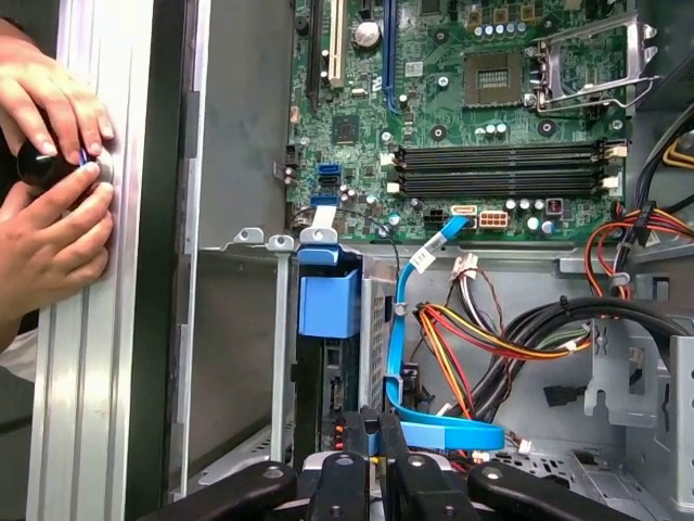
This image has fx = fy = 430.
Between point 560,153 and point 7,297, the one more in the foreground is point 560,153.
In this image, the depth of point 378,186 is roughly 32.7 centimeters.
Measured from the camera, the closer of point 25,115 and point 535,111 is point 535,111.
